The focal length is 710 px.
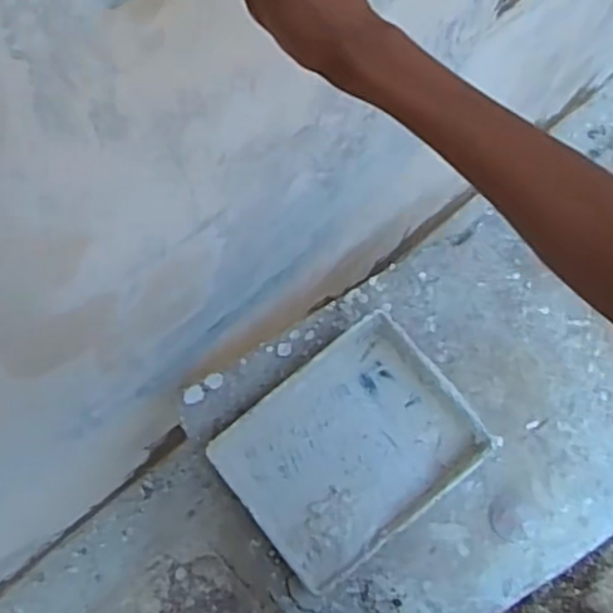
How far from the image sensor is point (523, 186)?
44.7 cm

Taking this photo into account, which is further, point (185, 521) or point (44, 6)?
point (185, 521)

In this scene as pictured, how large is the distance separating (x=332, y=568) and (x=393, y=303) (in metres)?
0.435

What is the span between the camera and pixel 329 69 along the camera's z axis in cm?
46.8

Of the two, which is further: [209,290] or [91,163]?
[209,290]

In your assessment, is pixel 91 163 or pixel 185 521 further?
pixel 185 521

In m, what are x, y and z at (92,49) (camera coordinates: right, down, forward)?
(-0.161, -0.193, 0.534)

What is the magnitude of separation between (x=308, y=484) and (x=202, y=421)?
0.198 meters

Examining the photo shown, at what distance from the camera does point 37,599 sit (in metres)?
1.593

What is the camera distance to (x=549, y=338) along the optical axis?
3.960ft

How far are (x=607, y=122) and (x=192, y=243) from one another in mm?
1472

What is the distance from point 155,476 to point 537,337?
36.48 inches

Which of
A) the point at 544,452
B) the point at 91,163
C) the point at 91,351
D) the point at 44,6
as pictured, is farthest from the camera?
the point at 544,452

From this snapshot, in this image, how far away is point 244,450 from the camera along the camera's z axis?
111.0 cm

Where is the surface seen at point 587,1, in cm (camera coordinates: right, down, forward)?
(51.7, -56.1, 132.1)

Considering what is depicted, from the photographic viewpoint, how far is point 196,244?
2.998 feet

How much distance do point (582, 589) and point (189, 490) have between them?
988mm

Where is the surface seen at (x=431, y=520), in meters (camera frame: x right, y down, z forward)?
(0.198, 0.339, 1.128)

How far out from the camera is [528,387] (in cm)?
118.7

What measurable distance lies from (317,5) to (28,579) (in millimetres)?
1548

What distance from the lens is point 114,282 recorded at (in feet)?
2.715

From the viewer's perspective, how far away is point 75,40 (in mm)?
516

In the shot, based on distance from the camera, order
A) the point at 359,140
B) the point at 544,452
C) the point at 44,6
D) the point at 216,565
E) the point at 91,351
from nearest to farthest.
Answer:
the point at 44,6 → the point at 91,351 → the point at 359,140 → the point at 544,452 → the point at 216,565
